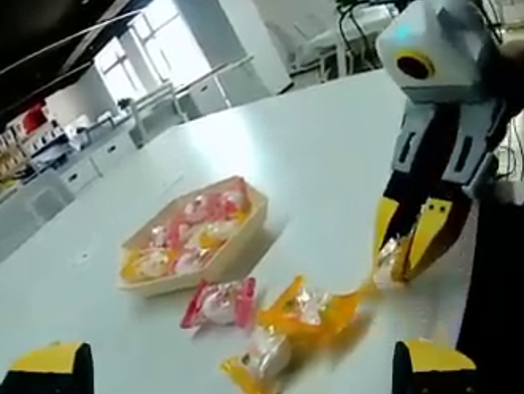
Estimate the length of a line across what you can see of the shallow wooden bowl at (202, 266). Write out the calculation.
True size: about 19.2 cm
Opposite edges: (131, 292), (255, 190)
Size in the image = sqrt((255 - 131)^2 + (292 - 190)^2) = 161 px
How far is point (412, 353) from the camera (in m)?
0.090
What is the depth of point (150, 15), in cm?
502.5
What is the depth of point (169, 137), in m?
1.252
